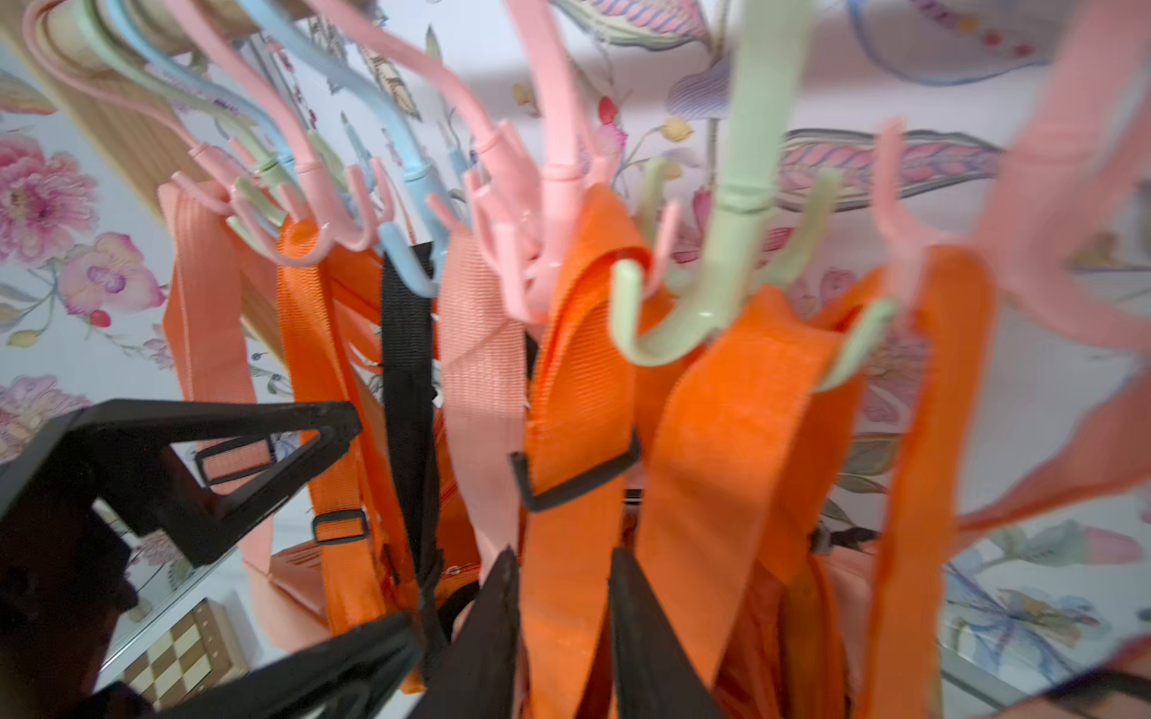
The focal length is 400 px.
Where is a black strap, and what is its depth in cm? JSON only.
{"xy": [405, 310], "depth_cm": 19.8}
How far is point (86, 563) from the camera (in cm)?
10.9
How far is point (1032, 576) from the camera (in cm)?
32.9
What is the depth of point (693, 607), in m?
0.143
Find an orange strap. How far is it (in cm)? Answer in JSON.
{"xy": [577, 432], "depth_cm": 12.5}
